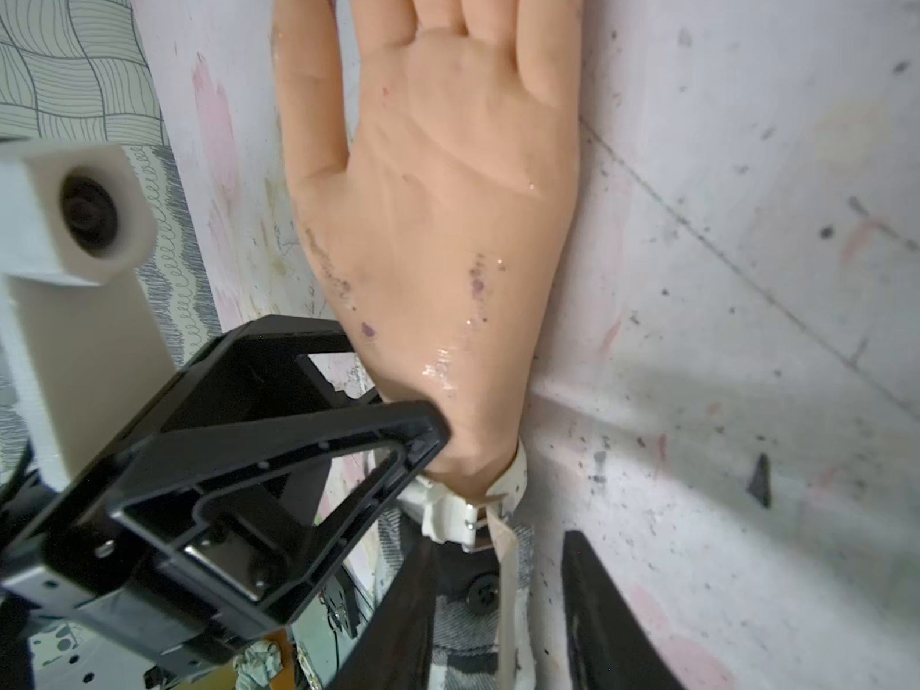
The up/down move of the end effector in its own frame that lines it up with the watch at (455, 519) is 2.1 cm down.
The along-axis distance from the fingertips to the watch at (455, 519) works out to 2.8 cm.
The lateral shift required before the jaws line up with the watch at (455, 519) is 1.4 cm to the left.
